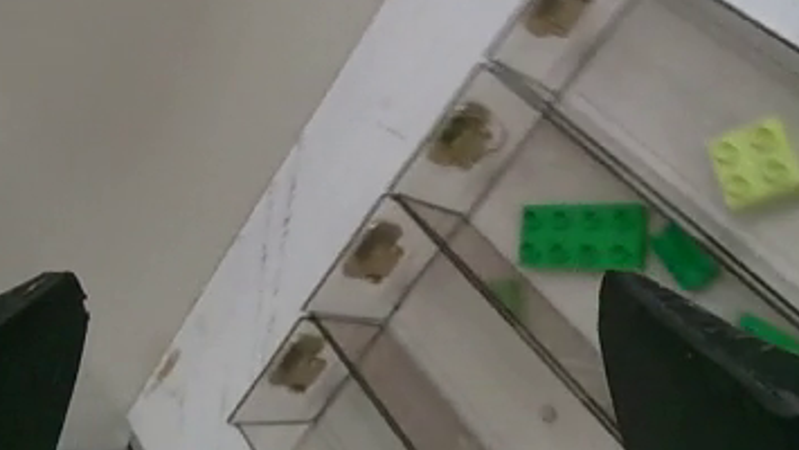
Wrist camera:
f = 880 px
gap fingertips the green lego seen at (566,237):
296 mm
